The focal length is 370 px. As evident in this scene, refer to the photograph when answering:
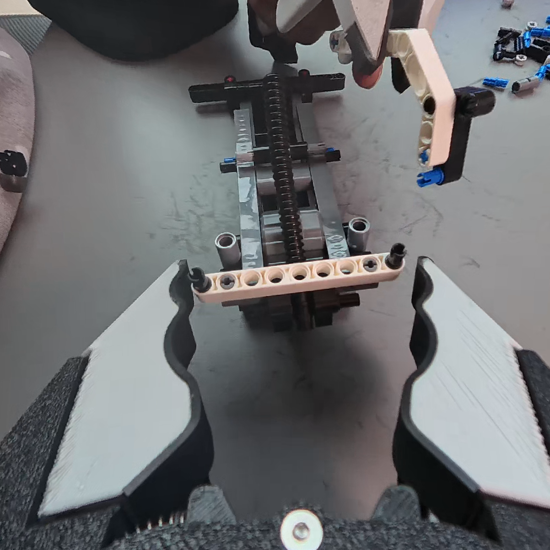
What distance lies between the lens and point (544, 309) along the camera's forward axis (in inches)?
6.77

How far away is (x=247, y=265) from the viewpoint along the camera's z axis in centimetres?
13.5

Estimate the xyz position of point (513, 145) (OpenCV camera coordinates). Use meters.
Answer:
(0.152, -0.081, 0.226)

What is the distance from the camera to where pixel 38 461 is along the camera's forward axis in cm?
6.7

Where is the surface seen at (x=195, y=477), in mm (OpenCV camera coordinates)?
(-15, 40, 72)

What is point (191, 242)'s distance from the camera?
208 mm

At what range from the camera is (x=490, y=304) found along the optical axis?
176 mm

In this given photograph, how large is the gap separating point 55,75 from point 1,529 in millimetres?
314

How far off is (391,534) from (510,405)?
40 millimetres

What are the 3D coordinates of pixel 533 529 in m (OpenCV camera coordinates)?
(0.039, 0.039, 0.050)

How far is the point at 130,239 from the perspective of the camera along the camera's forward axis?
8.36 inches

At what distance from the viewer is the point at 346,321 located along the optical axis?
0.178 meters

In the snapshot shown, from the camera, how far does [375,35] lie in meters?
0.126

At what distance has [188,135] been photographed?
25.0 centimetres
